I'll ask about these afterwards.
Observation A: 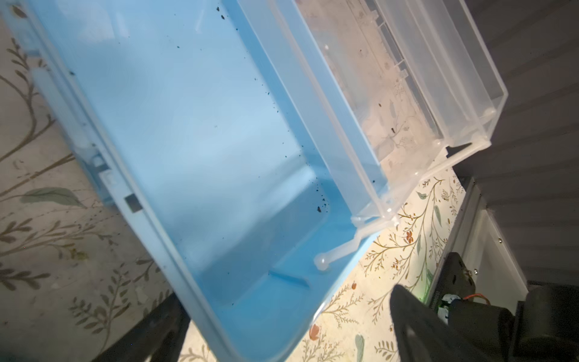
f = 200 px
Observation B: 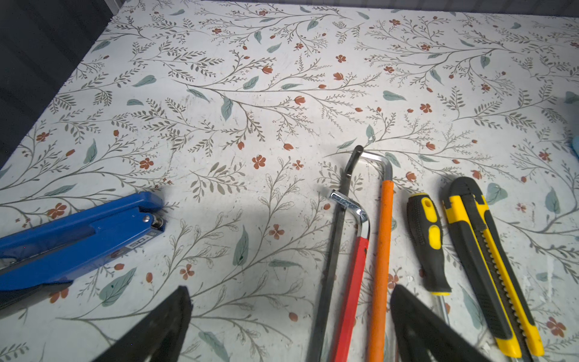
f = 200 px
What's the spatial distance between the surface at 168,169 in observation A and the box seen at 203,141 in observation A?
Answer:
0.035 m
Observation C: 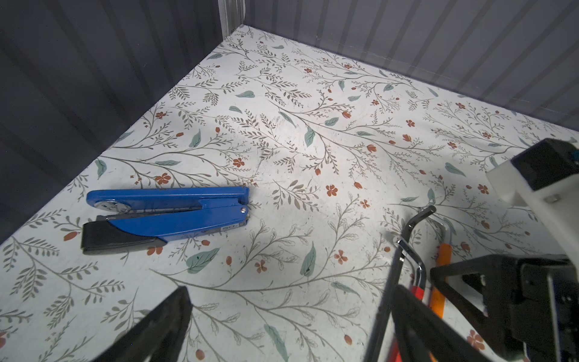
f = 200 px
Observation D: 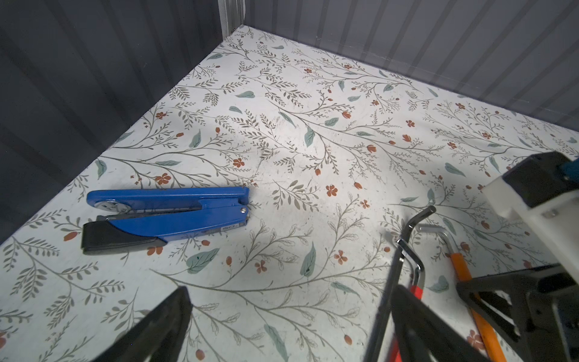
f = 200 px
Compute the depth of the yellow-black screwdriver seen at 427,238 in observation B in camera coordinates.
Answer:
0.184 m
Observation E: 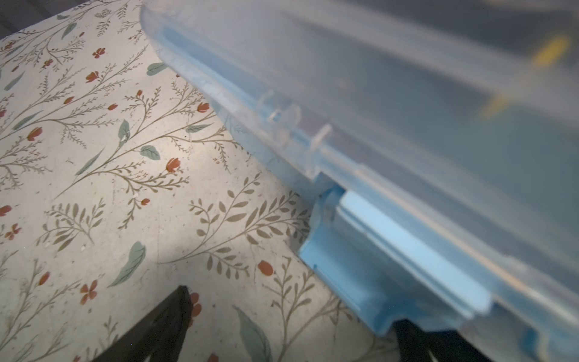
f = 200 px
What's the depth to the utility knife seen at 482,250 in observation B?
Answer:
0.190 m
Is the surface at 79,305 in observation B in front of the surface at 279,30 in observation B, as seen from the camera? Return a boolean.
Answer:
True
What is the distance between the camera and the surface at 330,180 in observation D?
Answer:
0.278 m
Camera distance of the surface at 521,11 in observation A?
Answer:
0.307 m
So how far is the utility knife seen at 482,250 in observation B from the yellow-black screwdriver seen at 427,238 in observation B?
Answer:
0.058 m
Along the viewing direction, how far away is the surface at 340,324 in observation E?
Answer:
0.099 m
